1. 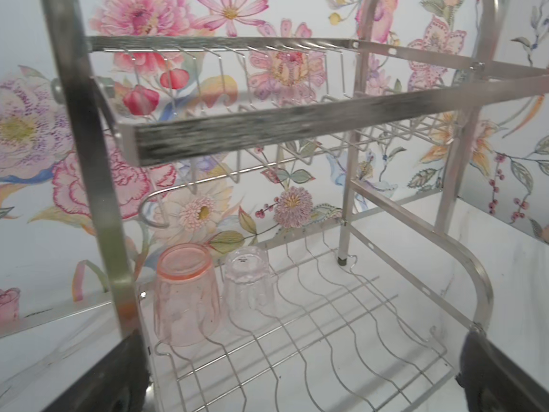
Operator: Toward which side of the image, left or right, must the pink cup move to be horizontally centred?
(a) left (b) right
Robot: (b) right
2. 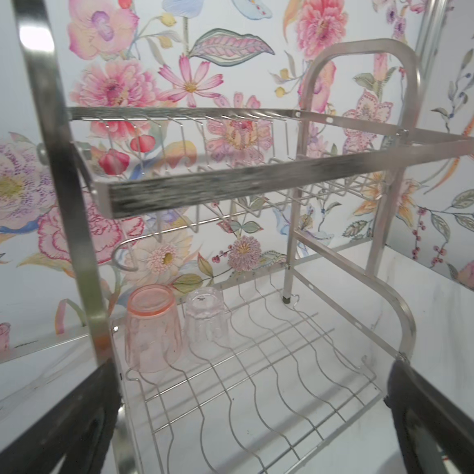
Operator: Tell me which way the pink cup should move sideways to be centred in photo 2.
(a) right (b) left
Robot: (a) right
